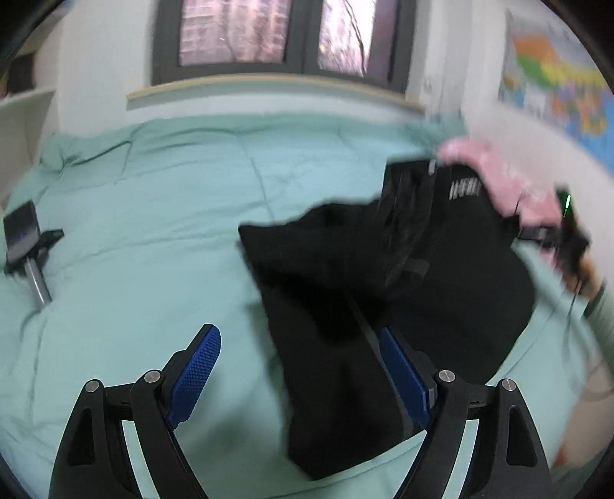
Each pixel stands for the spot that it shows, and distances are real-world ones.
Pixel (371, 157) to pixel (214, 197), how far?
57.7 centimeters.
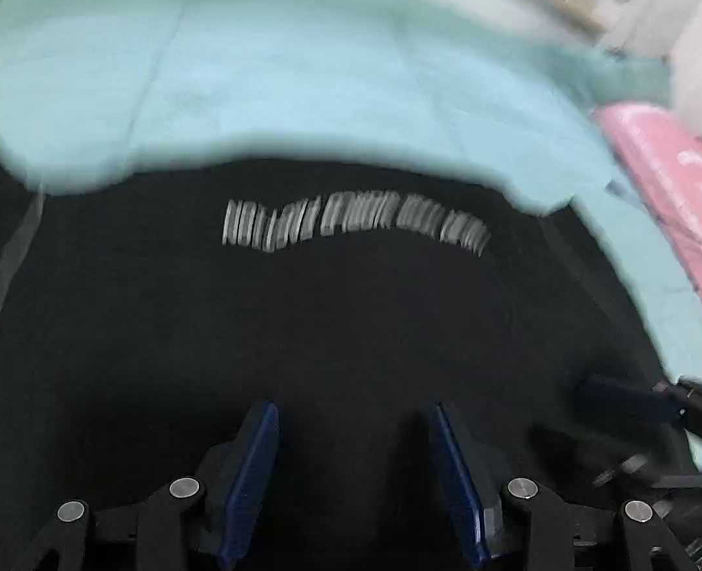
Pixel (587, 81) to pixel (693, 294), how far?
55.1 centimeters.
